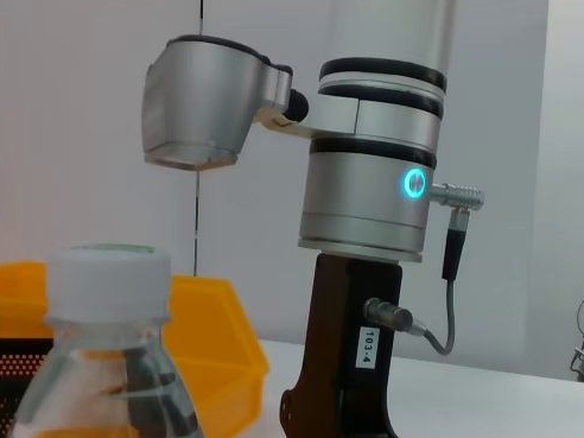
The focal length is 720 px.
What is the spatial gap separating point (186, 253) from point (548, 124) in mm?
1731

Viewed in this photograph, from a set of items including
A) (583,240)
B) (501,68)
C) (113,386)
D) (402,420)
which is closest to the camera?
(113,386)

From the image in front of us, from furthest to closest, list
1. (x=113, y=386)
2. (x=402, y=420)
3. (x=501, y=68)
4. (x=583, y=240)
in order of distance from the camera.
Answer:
(x=583, y=240) → (x=501, y=68) → (x=402, y=420) → (x=113, y=386)

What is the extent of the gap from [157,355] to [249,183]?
26.76 inches

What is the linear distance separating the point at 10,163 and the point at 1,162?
0.040 feet

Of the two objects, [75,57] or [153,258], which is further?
[75,57]

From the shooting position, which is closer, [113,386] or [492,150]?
[113,386]

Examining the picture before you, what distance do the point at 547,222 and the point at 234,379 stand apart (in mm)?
1996

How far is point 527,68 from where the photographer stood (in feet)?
2.501

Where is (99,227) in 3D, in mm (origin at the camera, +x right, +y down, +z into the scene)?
(-229, 10, 867)

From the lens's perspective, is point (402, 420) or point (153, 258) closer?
point (153, 258)

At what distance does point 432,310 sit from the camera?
2.636 feet

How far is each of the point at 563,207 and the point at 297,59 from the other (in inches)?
66.00

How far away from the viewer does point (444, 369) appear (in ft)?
2.453

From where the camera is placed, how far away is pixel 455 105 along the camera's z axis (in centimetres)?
78.8

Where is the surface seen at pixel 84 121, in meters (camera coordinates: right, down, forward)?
(-0.243, -0.114, 0.865)

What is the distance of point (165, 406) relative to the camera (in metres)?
0.193

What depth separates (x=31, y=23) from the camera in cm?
88.3

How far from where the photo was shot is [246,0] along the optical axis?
2.841 feet

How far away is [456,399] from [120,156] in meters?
0.468

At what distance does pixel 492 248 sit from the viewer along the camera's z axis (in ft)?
2.559

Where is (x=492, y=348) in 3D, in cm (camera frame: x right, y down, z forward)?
(21.8, 14.1, 78.2)

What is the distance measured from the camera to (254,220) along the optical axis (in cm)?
87.3
